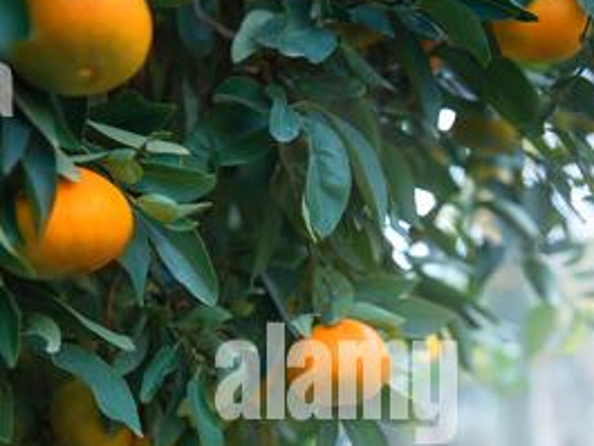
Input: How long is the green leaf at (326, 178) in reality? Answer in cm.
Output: 6.6
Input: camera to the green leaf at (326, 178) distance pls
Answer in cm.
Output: 92.5
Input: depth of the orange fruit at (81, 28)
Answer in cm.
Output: 78.5
